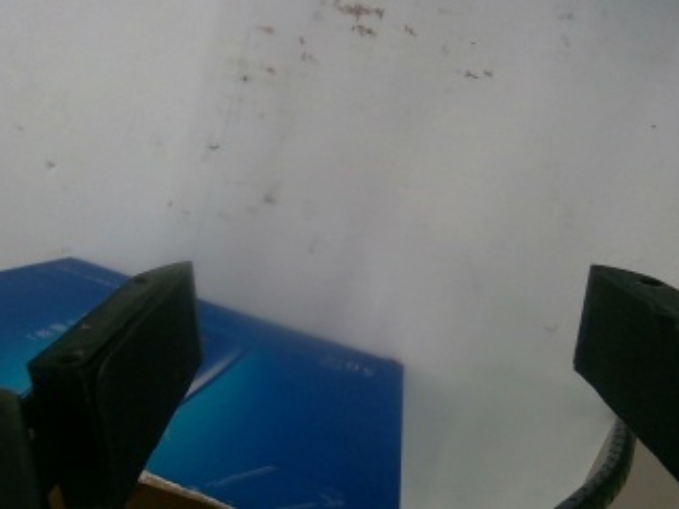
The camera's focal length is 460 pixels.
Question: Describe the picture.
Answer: Two dark gripper fingers reach over a pale, marked surface, with a blue printed box-like object at the lower left.

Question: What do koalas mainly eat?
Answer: Koalas mainly eat eucalyptus leaves.

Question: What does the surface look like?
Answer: It is a whitish surface with small dark and brownish marks on it.

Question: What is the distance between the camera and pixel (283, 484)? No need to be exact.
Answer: 0.17 m

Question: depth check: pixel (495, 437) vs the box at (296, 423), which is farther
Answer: pixel (495, 437)

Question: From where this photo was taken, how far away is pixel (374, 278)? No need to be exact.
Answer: 0.30 m

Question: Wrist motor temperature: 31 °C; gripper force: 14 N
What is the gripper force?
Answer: The gripper force is 14 N.

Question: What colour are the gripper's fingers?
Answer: The gripper's fingers are black.

